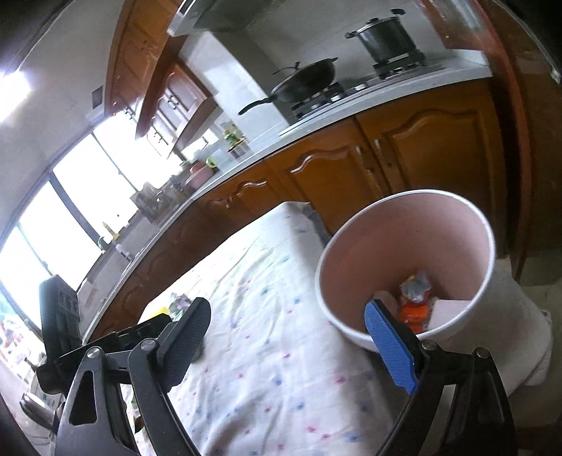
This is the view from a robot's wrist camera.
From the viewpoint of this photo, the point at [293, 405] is 6 inches away.
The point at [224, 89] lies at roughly 39 inches from the camera.
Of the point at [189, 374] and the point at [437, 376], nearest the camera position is the point at [437, 376].
